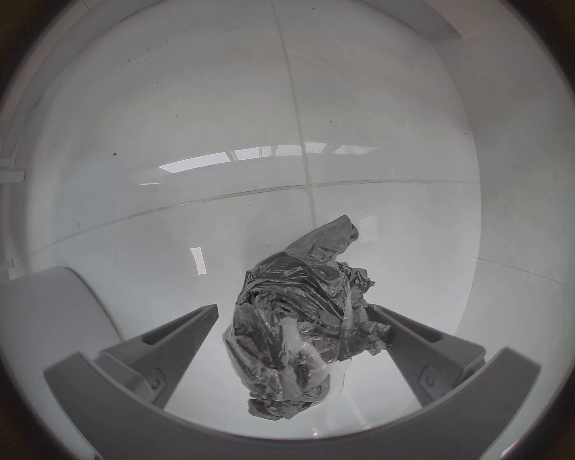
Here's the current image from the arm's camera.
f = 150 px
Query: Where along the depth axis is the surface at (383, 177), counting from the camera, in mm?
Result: 150
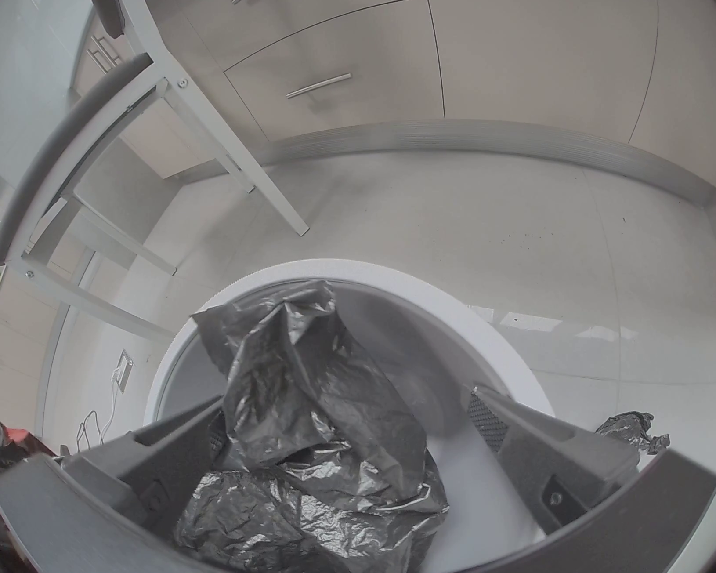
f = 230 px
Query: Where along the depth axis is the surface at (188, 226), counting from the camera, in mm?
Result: 706
